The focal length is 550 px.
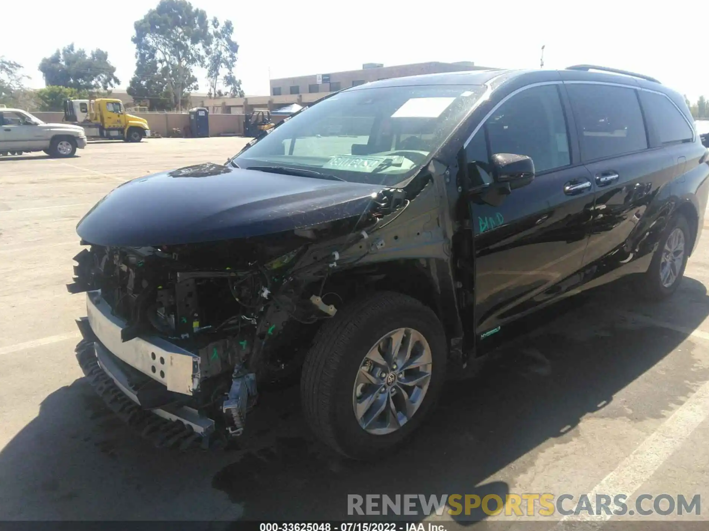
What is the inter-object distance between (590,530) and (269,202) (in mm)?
2015

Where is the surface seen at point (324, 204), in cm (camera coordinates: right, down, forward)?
(-13, -27, 246)

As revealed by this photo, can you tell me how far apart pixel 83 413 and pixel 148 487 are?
885 millimetres

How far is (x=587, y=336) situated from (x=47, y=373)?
3.99m

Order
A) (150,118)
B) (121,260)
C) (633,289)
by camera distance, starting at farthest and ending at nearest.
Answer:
(150,118), (633,289), (121,260)

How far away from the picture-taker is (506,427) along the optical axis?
3.15 metres

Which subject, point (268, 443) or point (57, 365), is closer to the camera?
point (268, 443)

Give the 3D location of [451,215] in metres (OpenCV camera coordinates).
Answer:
(0.50, -0.26, 2.84)

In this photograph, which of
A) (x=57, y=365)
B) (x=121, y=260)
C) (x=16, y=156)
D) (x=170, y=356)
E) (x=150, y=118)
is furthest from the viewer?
(x=150, y=118)

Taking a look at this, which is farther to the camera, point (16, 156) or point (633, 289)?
point (16, 156)

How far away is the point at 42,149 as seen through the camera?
20798 mm

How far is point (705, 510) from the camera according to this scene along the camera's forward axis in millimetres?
2518

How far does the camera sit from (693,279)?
5831 millimetres

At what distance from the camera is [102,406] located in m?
3.35

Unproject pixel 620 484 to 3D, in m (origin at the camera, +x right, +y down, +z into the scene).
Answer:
(1.30, 1.07, 2.69)

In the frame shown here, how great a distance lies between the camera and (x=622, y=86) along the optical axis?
169 inches

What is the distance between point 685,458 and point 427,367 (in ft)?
4.69

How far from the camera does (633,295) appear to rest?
16.9ft

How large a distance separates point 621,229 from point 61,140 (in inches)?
867

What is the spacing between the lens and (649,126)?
4.44 m

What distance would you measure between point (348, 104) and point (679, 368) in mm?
2955

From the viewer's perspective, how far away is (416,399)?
2.92 m

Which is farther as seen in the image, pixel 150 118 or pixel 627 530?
pixel 150 118
